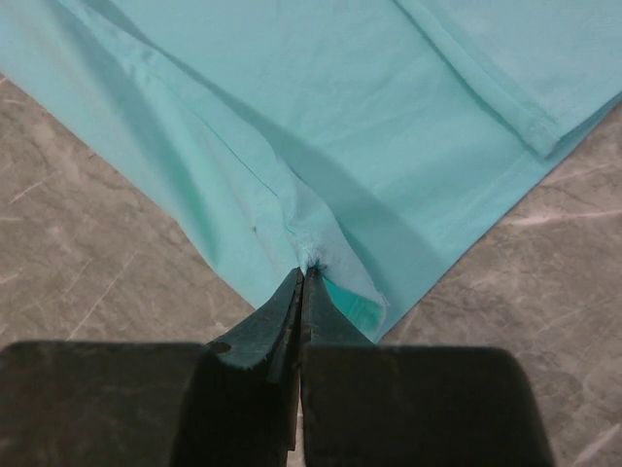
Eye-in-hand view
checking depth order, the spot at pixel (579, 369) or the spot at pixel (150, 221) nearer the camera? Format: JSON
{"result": "spot at pixel (579, 369)"}
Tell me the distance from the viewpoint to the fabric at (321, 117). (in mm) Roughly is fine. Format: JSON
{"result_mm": 229}
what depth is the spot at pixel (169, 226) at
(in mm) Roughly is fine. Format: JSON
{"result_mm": 250}
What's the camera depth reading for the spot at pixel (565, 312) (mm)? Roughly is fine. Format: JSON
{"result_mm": 216}
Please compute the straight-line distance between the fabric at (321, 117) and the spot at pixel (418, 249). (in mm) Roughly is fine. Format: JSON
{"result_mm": 98}
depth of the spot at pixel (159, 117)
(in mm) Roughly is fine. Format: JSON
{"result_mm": 226}
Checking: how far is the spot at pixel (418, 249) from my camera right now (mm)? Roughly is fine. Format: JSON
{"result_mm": 226}
